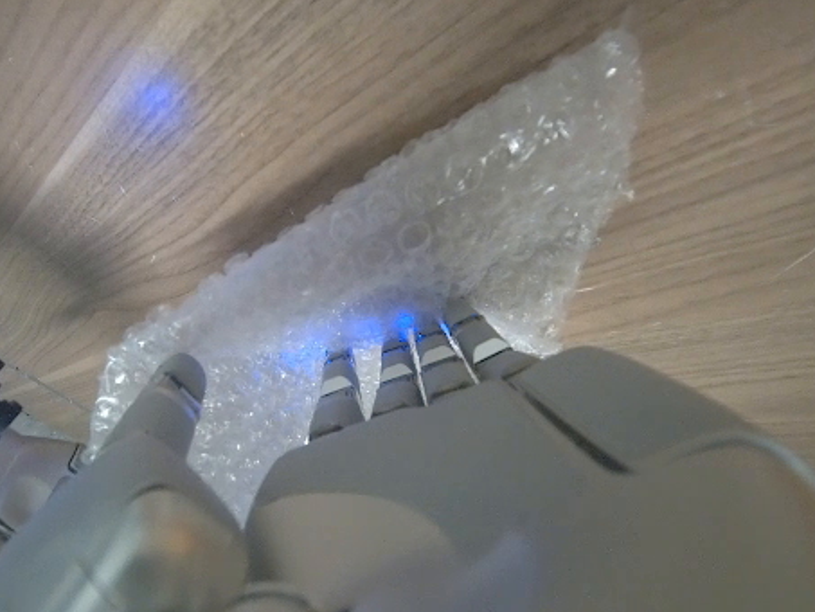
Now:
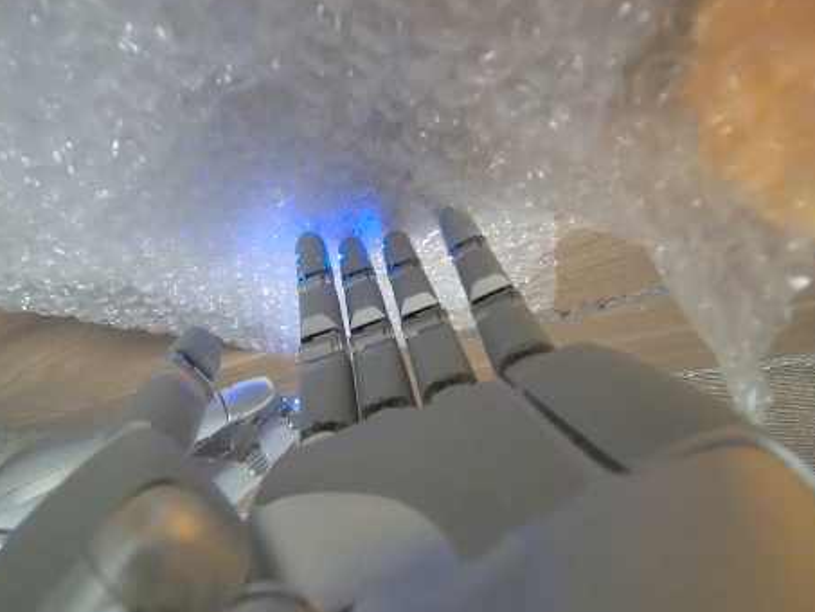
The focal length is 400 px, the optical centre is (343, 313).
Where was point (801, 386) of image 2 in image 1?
out of view
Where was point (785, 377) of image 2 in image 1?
out of view
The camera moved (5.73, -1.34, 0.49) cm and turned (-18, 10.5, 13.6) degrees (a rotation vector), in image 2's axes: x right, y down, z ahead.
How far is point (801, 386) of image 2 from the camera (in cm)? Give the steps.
Match in image 1: out of view, so can't triangulate
Depth by eye ≈ 40.7 cm
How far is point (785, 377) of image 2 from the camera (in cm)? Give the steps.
Match in image 1: out of view, so can't triangulate
Depth by eye ≈ 41.5 cm
